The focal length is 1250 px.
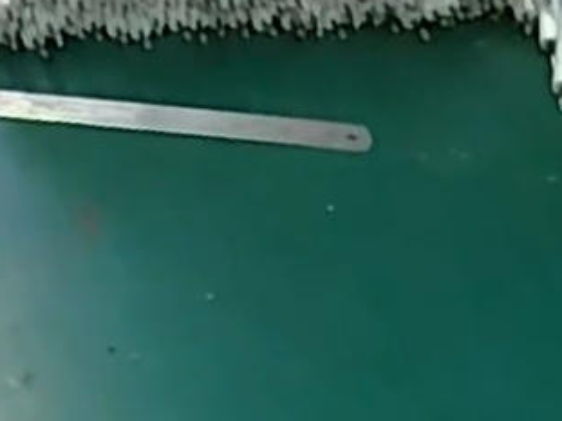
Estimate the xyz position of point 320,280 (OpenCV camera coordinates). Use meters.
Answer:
(0.019, 0.034, 0.599)

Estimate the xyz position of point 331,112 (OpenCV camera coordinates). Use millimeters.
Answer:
(29, -56, 724)

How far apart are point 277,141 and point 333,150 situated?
0.104 ft

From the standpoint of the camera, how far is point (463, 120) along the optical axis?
739 millimetres

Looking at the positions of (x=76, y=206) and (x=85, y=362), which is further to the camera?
(x=76, y=206)

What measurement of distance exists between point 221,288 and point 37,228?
0.102 metres

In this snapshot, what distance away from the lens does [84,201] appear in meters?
0.644

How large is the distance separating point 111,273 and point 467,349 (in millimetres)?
170

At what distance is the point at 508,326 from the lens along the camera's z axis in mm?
596

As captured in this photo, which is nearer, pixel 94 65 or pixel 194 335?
pixel 194 335

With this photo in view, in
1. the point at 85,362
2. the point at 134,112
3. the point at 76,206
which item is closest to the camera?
the point at 85,362

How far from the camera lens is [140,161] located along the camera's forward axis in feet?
2.237

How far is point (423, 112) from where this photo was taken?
29.11 inches

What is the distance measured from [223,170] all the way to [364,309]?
0.441 feet

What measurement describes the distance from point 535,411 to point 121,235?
0.712ft

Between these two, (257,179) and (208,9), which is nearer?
(257,179)

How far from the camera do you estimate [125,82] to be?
733 millimetres

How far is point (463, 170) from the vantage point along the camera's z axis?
70.2cm

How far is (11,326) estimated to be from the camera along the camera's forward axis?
55.5 centimetres

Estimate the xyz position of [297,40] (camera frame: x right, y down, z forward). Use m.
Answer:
(0.010, -0.110, 0.813)

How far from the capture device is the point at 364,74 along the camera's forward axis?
77.3 cm

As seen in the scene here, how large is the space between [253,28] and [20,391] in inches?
14.03

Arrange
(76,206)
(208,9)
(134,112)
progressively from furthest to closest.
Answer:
(208,9) → (134,112) → (76,206)
